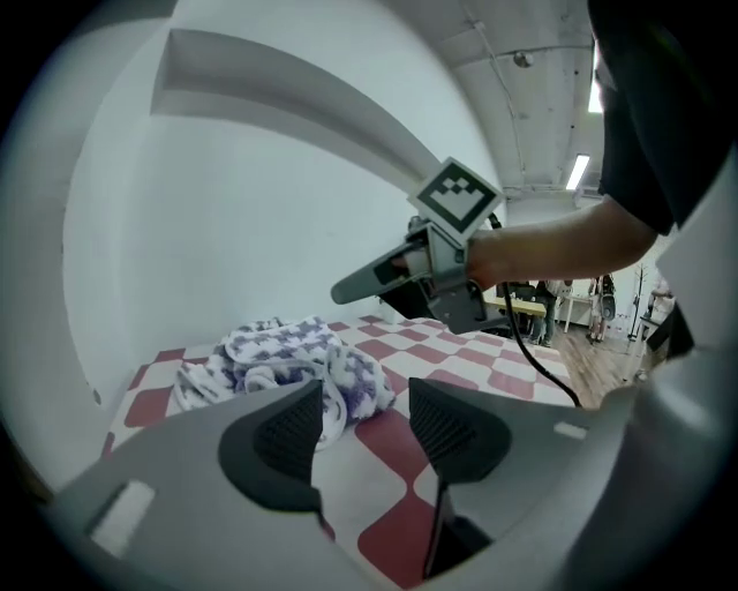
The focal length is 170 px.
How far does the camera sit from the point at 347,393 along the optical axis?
6.45 inches

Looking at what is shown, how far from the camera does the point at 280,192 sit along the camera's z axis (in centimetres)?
40.8

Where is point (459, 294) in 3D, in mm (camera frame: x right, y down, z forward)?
(86, 1, 153)

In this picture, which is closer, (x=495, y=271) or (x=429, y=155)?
(x=495, y=271)

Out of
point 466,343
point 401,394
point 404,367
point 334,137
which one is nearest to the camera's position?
point 401,394

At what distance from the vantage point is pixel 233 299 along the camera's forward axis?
36.3 cm

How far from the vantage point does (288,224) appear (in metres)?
0.44

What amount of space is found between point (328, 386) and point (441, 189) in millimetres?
219

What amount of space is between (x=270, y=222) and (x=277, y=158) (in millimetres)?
189

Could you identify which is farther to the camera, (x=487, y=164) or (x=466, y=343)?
(x=487, y=164)

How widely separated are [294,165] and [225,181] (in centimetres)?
20.0

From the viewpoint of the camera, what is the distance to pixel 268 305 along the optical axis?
0.43 m

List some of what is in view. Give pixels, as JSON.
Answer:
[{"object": "towel", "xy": [290, 359]}]

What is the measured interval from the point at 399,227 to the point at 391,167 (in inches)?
11.29

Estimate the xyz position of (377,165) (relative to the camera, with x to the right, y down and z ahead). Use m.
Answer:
(0.041, -0.545, 0.637)

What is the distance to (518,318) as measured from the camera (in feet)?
4.92

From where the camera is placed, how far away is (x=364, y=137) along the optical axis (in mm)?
560

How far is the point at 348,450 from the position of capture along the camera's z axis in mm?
125
